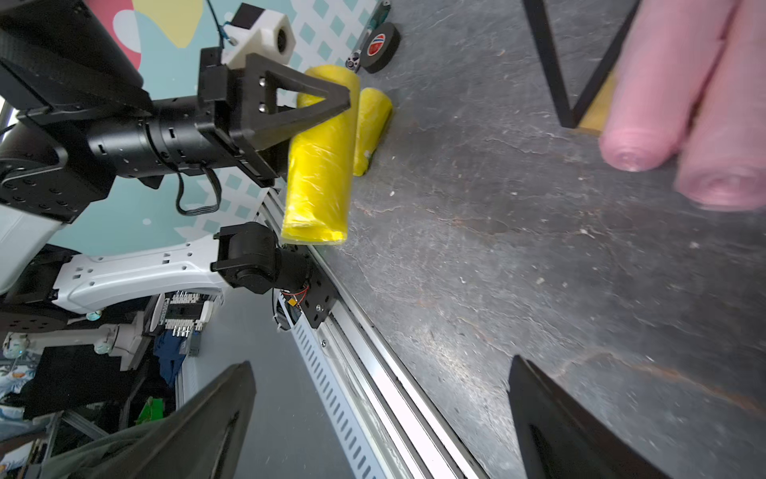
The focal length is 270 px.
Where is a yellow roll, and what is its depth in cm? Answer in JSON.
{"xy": [320, 165], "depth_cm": 20.2}
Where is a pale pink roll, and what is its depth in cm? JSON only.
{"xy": [674, 42], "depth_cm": 18.4}
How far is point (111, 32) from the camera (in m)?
0.438
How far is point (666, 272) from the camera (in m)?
0.200
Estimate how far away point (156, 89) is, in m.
0.496
